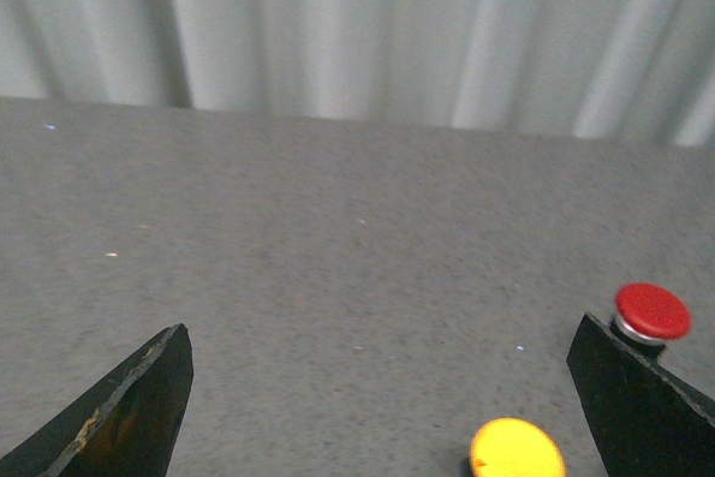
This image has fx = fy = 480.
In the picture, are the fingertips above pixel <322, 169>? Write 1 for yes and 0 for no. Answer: 0.
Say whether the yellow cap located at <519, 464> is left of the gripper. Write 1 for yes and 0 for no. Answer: 0
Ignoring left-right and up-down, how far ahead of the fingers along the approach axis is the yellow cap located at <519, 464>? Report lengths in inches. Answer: 1.9in.
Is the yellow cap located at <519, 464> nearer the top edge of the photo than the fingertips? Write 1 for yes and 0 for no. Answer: 0.
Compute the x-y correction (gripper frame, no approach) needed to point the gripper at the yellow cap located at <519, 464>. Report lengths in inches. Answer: 2.8in to the right; 4.5in down.
